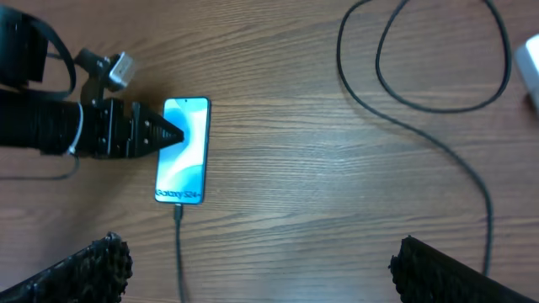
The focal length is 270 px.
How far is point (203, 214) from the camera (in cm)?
39.4
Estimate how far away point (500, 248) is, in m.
0.325
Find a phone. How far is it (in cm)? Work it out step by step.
Pixel: (180, 182)
Endpoints: (178, 203), (188, 98)
Span in pixels = sqrt((188 - 178)^2 + (203 - 98)^2) = 105 px
True span ≈ 15.8 cm
Depth = focal length * true span / span in pixels = 270 * 15.8 / 105 = 40.6 cm
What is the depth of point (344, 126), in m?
0.380
